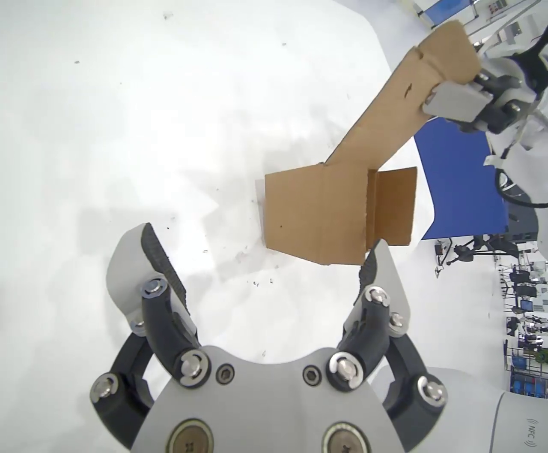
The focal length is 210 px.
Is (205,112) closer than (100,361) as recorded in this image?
No

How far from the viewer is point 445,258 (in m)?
2.701

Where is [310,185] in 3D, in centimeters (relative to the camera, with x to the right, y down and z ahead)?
(3.8, -4.0, 17.6)

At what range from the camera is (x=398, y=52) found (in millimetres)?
2911

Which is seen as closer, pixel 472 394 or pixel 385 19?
pixel 472 394

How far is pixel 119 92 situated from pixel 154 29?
0.088m

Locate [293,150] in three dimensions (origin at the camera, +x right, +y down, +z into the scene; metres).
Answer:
(0.036, -0.112, 0.281)

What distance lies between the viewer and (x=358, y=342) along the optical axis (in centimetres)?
6.9

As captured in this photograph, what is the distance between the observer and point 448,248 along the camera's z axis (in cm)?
266.1

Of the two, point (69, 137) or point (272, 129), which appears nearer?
point (69, 137)

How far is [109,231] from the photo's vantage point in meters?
0.154

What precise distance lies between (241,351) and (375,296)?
16.7 centimetres

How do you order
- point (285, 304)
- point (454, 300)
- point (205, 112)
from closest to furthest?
point (205, 112)
point (285, 304)
point (454, 300)

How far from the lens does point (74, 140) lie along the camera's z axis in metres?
0.147

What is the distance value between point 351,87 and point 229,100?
1.009 ft

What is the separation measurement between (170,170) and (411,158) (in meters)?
0.606

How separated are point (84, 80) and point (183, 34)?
0.396ft

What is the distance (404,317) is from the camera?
7.8 centimetres

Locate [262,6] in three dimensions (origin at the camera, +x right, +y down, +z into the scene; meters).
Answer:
(-0.006, -0.339, 0.285)

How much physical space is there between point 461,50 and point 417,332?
257.2 cm

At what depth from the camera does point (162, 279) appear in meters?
0.080

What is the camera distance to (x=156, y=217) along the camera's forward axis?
0.174 metres

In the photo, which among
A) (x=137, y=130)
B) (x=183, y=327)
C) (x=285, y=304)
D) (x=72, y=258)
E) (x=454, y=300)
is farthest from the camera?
(x=454, y=300)
